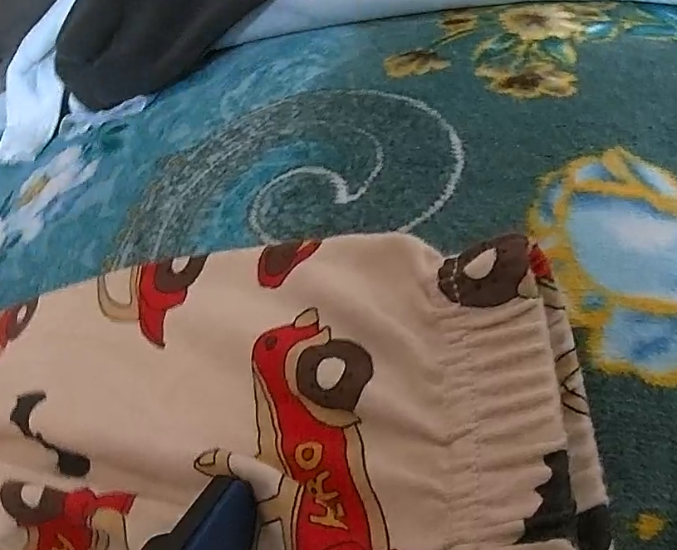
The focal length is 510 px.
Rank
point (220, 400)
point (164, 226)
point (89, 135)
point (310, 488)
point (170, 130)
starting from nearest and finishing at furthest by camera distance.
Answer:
point (310, 488) < point (220, 400) < point (164, 226) < point (170, 130) < point (89, 135)

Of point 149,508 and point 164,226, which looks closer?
point 149,508

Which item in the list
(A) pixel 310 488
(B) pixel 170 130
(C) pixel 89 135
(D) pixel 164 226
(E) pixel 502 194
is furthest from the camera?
(C) pixel 89 135

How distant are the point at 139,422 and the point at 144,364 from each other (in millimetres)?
23

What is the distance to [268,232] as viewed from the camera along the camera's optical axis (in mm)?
179

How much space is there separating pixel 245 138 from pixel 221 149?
12 millimetres

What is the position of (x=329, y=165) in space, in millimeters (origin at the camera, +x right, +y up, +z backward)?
(-4, 41, -190)

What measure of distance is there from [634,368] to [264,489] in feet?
0.305

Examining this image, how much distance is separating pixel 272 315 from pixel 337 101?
115 mm

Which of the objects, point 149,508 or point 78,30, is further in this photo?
point 78,30

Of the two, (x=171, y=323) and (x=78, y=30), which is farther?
(x=78, y=30)

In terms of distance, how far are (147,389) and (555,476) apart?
0.379 feet

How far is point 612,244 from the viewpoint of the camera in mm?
129

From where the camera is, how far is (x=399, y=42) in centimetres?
23.7

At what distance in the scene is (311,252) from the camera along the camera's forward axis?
14.8 centimetres

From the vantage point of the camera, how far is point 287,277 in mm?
148

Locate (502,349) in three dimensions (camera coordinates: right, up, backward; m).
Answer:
(0.035, -0.016, -0.105)

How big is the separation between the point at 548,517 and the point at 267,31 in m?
0.286

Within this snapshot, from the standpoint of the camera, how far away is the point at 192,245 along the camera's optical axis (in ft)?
0.621

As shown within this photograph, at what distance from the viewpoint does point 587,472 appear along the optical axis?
0.084 m

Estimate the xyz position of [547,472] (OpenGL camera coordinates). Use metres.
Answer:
(0.038, -0.037, -0.084)

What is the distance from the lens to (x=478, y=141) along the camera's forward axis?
0.174m

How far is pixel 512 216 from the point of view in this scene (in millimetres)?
148
